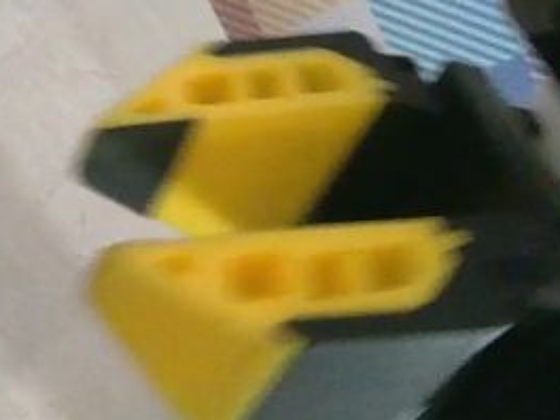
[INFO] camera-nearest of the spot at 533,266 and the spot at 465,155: the spot at 533,266
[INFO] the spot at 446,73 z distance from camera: 7.5 in
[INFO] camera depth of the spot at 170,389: 5.7 in
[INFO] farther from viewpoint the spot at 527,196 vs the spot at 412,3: the spot at 412,3
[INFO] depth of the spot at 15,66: 16.4 in
